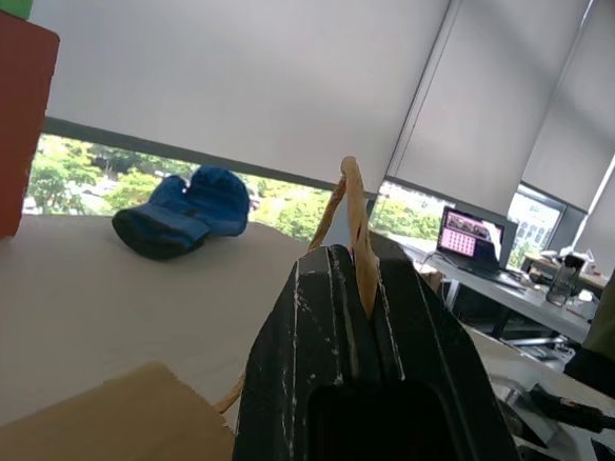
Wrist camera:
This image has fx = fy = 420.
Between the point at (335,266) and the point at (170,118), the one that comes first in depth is the point at (335,266).
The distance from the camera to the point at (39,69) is 41.7cm.
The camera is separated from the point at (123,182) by 97.0cm.
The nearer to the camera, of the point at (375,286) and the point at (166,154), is the point at (375,286).
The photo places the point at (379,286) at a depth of 6.6cm.
